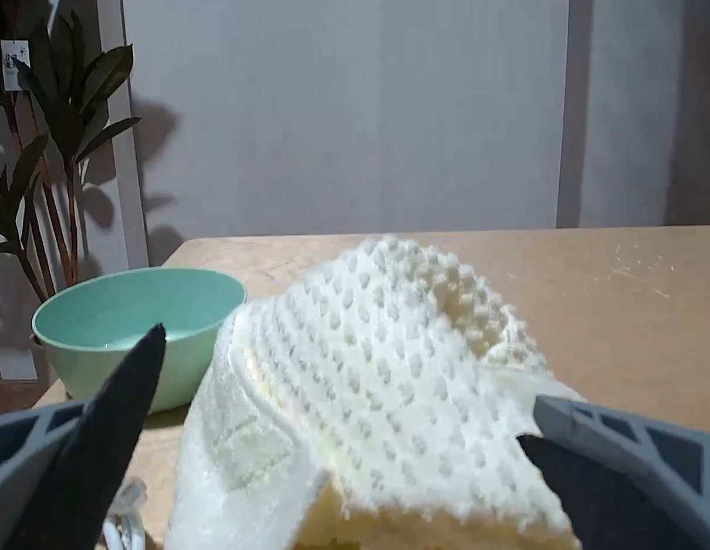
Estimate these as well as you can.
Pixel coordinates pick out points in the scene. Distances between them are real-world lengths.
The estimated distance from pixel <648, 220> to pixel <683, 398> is 6.0 ft.
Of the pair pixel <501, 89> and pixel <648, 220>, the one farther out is pixel <648, 220>.
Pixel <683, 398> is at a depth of 1.0 ft.
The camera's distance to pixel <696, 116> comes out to 5.9 ft.
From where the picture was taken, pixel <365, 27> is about 5.4 ft away.
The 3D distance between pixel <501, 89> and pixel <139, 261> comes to 4.0 ft.
